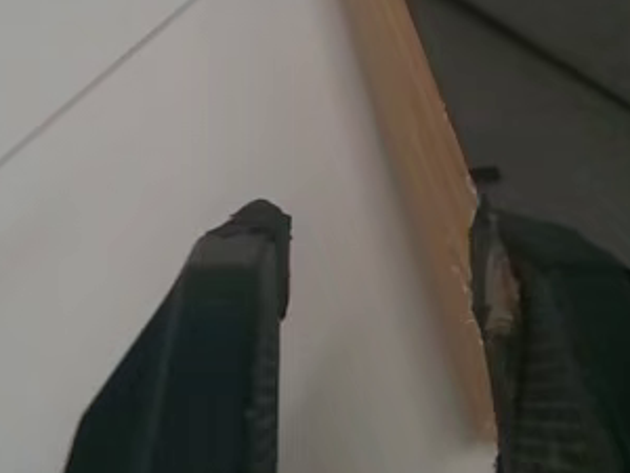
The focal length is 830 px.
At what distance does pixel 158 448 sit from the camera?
62 millimetres

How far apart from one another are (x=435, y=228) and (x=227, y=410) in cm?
11.8

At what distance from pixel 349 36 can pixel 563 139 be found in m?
0.082

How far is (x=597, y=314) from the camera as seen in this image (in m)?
0.072

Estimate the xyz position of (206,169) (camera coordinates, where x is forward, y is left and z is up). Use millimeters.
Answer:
(207, 27, 17)

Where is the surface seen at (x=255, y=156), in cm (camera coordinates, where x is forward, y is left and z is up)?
(21.0, 1.5, 2.1)

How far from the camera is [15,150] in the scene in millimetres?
207

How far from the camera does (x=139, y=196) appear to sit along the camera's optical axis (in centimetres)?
20.1

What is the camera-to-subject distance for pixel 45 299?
0.603 ft

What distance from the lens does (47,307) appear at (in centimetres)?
18.2

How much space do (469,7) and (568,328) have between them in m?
0.151

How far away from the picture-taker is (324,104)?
0.222 meters

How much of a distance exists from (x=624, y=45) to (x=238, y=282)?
154mm

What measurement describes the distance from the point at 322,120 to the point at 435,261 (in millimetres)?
59

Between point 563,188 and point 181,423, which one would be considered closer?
point 181,423

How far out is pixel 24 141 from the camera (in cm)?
20.9

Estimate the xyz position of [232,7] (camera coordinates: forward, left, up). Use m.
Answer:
(0.243, 0.025, 0.069)

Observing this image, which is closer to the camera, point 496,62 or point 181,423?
point 181,423

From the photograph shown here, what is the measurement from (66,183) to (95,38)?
52mm

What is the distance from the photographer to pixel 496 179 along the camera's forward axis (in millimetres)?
174
